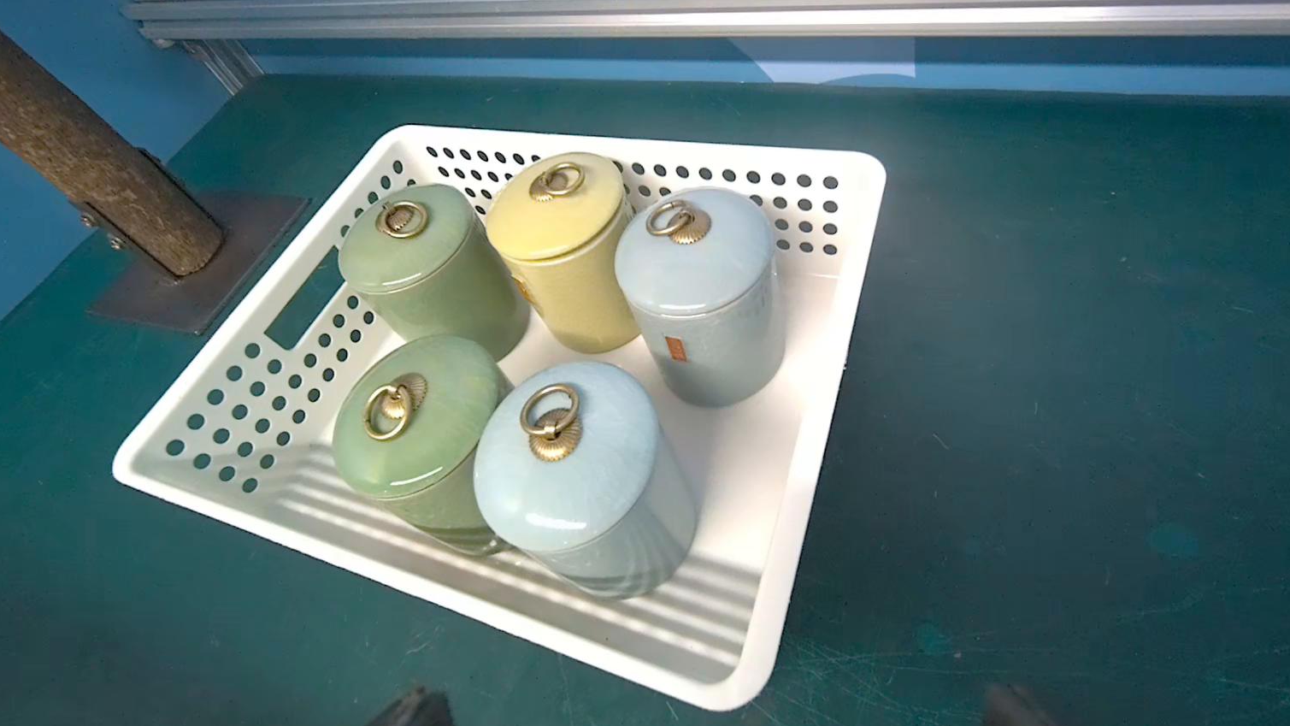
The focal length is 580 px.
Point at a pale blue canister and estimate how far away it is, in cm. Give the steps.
Position in the image: (578, 475)
Edges: (493, 528), (671, 446)
Apparent size = √((671 - 493)² + (528 - 446)²) = 196 px
True size ≈ 7.7 cm
Depth = focal length · true size / apparent size = 580 · 7.7 / 196 = 22.8 cm
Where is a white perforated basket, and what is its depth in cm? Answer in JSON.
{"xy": [230, 445], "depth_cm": 32.3}
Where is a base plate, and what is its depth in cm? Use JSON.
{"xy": [156, 299], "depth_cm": 48.3}
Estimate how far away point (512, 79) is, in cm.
58.0
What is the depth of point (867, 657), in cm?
26.4
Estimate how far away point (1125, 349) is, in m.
0.317
